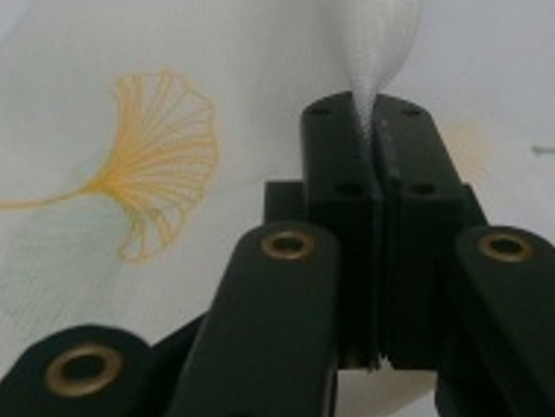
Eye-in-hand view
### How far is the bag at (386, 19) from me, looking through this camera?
12 centimetres

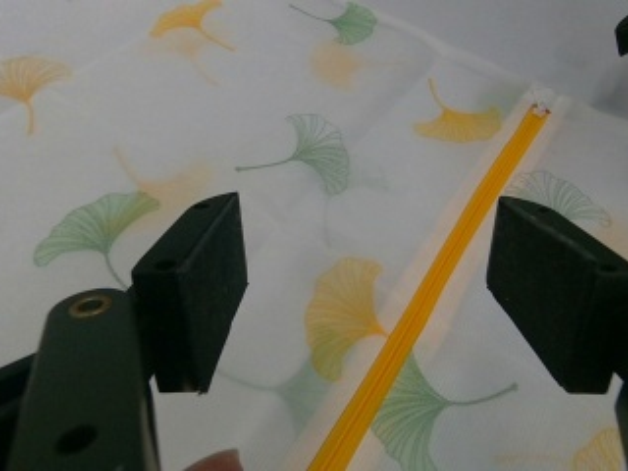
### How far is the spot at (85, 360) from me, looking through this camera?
6 centimetres

